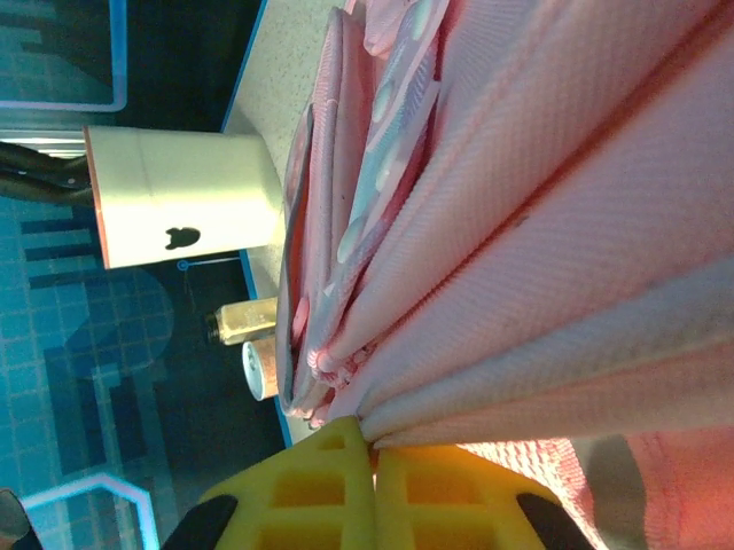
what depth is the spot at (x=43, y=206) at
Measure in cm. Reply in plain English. The distance between the lens and the spot at (x=43, y=206) is 68 cm.
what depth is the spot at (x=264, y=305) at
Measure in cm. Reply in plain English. The distance between the lens and the spot at (x=264, y=305) is 59 cm.
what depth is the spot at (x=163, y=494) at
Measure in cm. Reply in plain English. The distance between the lens and the spot at (x=163, y=494) is 64 cm.
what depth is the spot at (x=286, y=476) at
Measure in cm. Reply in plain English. The distance between the lens and the spot at (x=286, y=476) is 7 cm.
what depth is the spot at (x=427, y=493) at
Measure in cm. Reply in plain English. The distance between the lens and the spot at (x=427, y=493) is 7 cm.
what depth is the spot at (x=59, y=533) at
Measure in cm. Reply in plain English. The distance between the lens and the spot at (x=59, y=533) is 58 cm.
